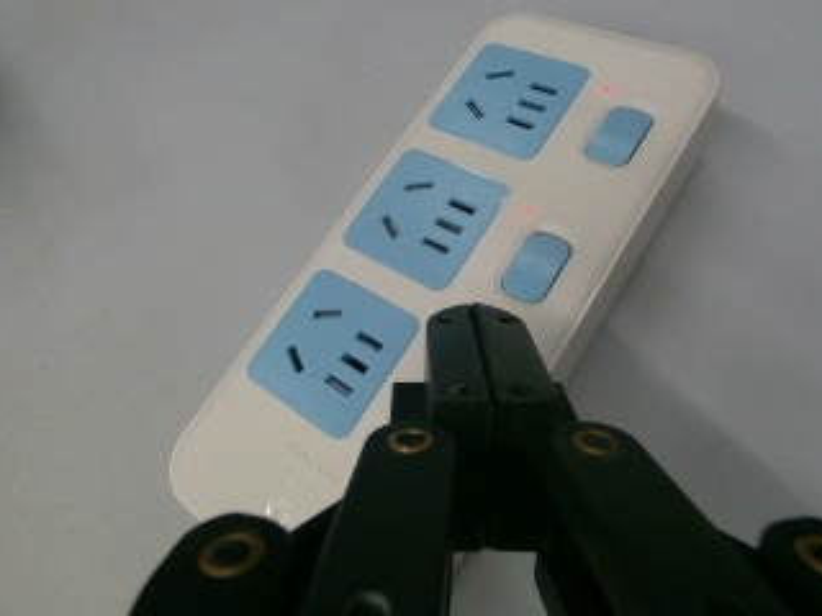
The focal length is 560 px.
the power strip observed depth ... 5 in.
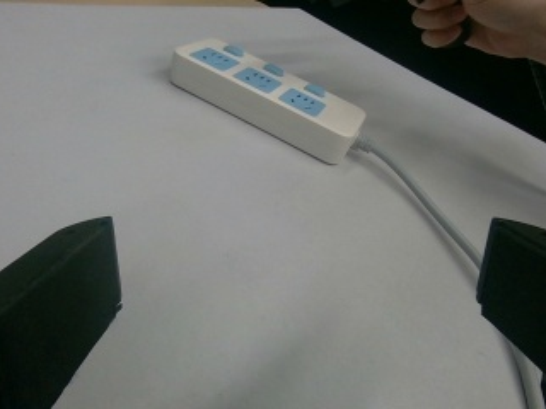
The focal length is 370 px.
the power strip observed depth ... 11 in.
